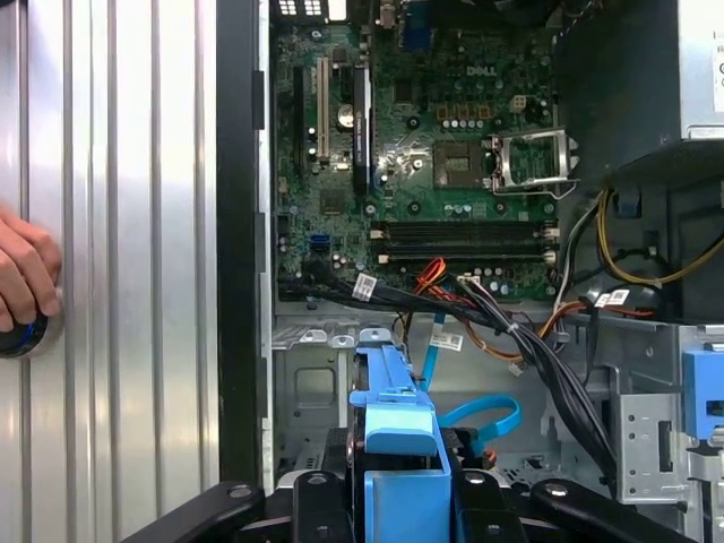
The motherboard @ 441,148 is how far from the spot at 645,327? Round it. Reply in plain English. Just about 21 centimeters.
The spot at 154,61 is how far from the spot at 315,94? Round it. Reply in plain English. Just about 16 centimeters.
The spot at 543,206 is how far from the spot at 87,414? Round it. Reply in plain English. Just about 45 centimeters.
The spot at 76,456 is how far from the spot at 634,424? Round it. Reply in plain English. Just about 44 centimeters.
